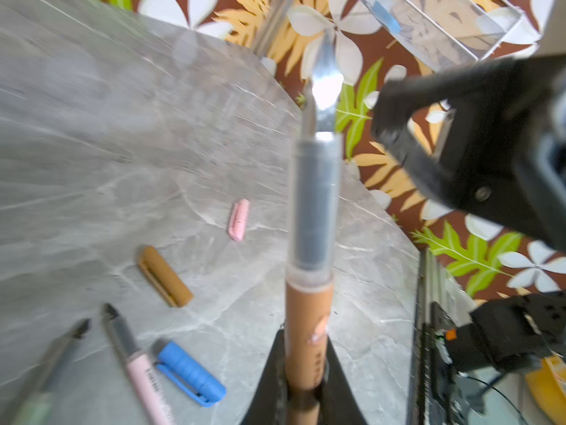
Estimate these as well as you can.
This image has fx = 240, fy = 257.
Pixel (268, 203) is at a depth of 360 millimetres.
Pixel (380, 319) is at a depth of 363 millimetres.
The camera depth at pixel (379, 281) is 421 millimetres.
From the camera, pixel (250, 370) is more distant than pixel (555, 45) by 127 millimetres.
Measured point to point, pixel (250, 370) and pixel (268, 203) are 203 millimetres apart.
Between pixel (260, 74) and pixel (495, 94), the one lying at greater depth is pixel (260, 74).
